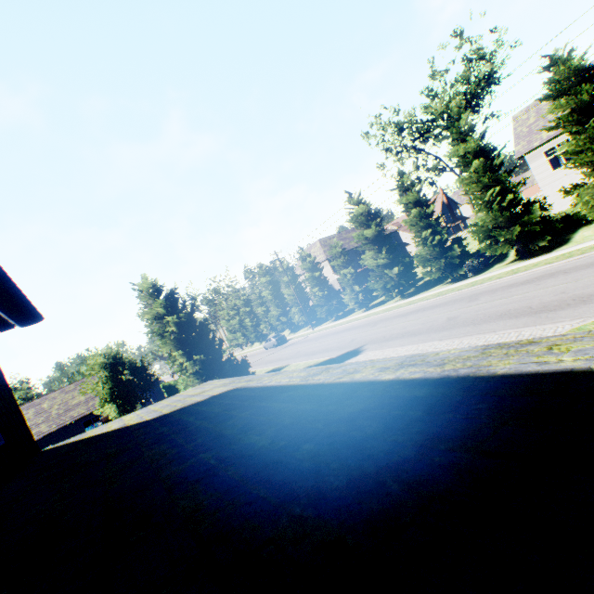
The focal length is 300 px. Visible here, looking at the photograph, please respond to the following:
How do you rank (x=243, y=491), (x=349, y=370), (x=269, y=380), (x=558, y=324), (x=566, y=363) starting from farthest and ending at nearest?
(x=558, y=324) > (x=269, y=380) > (x=349, y=370) > (x=566, y=363) > (x=243, y=491)

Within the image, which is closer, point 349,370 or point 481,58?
point 349,370

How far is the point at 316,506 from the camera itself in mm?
1336

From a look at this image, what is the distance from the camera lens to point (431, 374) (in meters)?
3.01

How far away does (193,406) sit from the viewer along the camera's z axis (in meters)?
6.05

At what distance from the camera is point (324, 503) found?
134cm

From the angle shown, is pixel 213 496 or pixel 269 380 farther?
pixel 269 380

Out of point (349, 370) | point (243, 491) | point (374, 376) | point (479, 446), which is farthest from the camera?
point (349, 370)

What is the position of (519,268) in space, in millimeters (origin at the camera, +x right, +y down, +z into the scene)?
(14302, -1821, 19109)

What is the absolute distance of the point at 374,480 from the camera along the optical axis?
4.60 ft

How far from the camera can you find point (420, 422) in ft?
6.24

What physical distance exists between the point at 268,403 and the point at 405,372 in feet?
6.06

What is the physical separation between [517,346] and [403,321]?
18225 millimetres

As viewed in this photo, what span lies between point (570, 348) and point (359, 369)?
2.53 m

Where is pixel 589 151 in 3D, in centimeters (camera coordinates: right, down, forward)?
(1641, -814, 1664)

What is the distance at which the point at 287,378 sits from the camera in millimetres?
6141

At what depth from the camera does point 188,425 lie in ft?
13.8

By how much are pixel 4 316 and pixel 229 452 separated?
7.02 metres

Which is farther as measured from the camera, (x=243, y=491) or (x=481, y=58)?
(x=481, y=58)

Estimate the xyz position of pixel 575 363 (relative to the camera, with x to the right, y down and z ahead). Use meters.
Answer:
(1.99, 0.47, 2.12)

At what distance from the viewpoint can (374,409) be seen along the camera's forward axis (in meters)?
2.44

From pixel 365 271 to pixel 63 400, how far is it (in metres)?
45.7

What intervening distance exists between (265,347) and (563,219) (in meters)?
35.4
